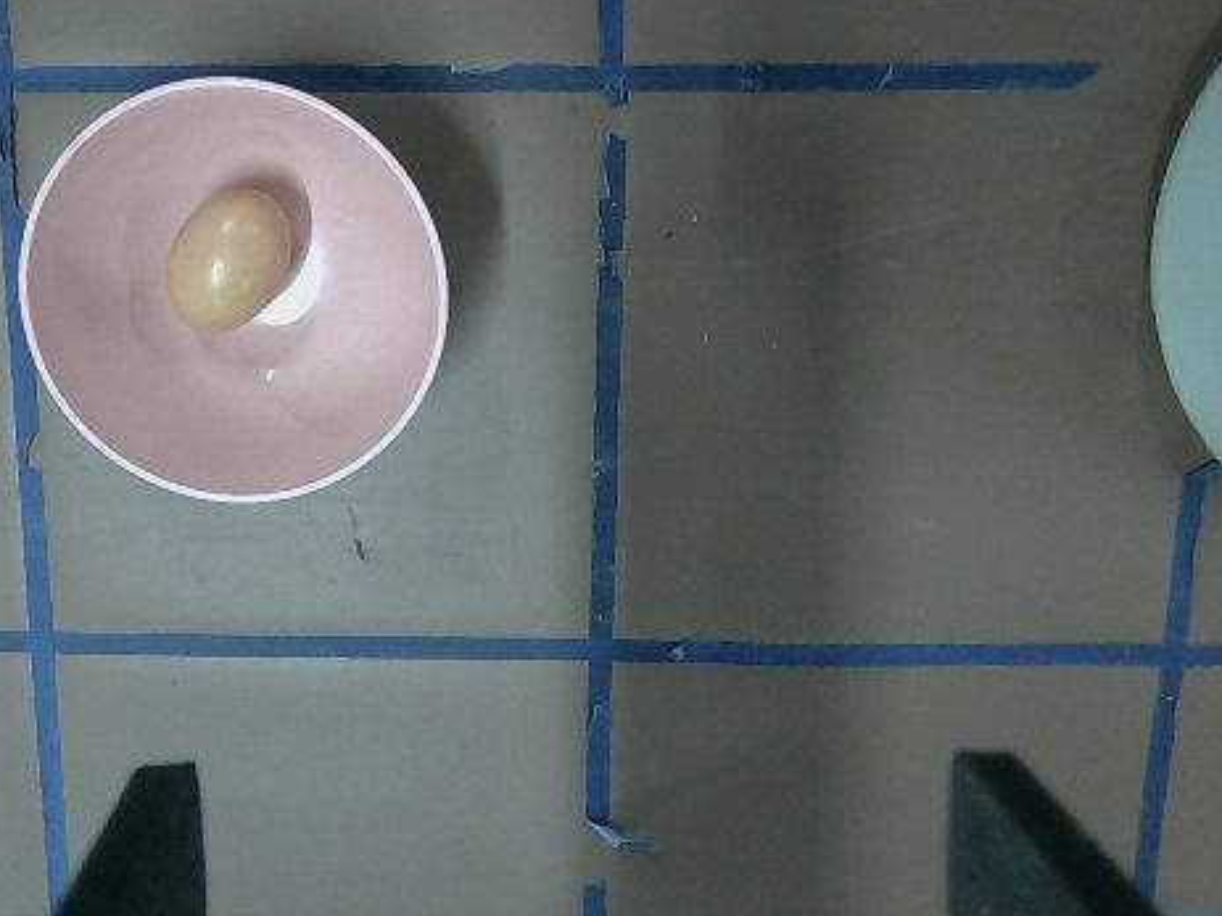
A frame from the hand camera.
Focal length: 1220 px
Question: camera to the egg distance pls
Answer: about 456 mm

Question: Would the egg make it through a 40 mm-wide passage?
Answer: no

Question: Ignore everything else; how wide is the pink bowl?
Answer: about 151 mm

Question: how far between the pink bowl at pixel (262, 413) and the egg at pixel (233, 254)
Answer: about 65 mm

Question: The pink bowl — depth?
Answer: about 477 mm

